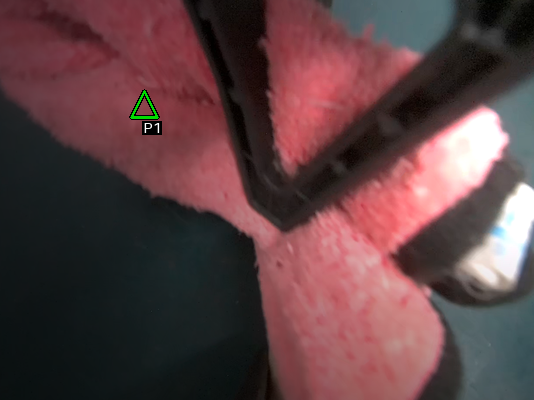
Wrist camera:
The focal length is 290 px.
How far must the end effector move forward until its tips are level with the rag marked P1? 1.4 cm
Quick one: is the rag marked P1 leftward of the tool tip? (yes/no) yes
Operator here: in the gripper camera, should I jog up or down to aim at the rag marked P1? up
